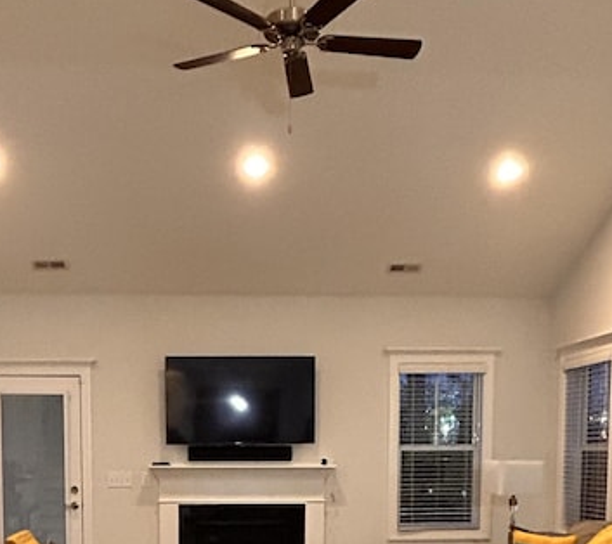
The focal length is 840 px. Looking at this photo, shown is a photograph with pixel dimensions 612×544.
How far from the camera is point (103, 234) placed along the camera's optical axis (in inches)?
262

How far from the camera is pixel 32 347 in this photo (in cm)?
730

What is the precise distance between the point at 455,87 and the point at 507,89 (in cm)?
34

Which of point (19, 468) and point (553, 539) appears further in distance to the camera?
point (19, 468)

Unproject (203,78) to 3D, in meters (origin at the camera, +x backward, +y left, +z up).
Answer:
(-5.42, 0.64, 1.20)

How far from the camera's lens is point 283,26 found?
3.84 metres

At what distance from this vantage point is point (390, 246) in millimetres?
6835

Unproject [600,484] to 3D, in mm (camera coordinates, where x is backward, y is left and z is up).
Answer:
(-6504, -2354, -1694)

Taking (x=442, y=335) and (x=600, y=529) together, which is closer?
(x=600, y=529)

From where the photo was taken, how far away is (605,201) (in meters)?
6.39

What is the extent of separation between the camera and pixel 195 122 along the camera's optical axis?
5.69 meters

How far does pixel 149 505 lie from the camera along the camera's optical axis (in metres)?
7.14

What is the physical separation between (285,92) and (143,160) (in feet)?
3.73

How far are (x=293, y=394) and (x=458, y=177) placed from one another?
2.37 m

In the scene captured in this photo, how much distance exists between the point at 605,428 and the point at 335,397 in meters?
2.29

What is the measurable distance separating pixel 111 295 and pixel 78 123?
2064mm

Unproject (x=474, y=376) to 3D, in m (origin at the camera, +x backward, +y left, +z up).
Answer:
(-7.54, -1.53, -0.96)

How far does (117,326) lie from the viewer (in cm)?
735

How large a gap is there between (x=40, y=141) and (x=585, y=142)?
3.71 meters

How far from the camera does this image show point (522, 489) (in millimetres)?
6324

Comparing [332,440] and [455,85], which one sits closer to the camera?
[455,85]
